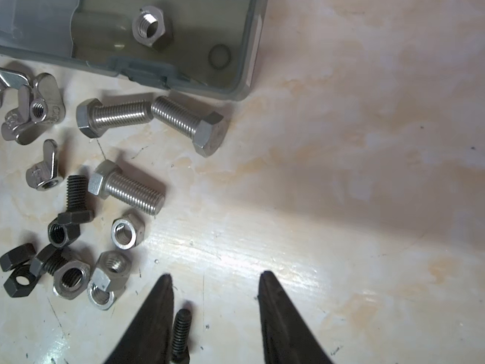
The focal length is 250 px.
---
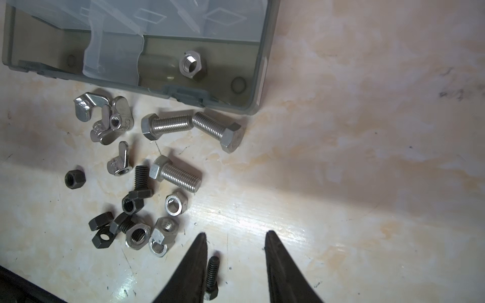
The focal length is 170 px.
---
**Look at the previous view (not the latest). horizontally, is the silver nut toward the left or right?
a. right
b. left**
b

